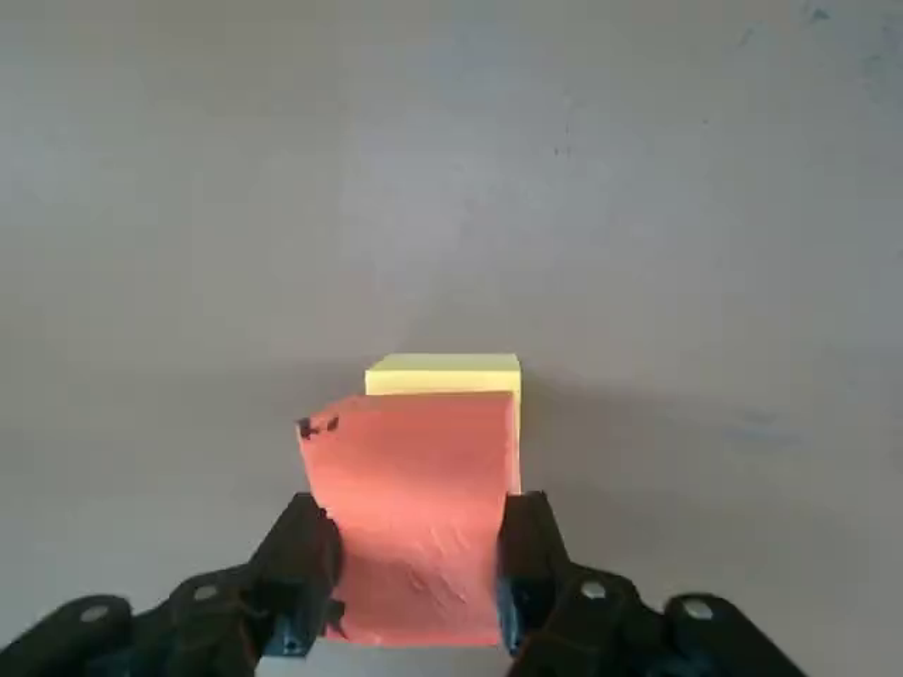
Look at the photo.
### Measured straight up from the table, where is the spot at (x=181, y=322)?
It's 0.0 inches up.

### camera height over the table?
It's 10.5 inches up.

